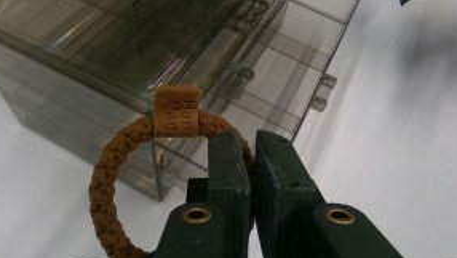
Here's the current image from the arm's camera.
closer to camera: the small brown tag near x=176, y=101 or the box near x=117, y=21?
The small brown tag is closer.
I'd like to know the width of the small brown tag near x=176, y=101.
Around 1.2 cm, I'd say.
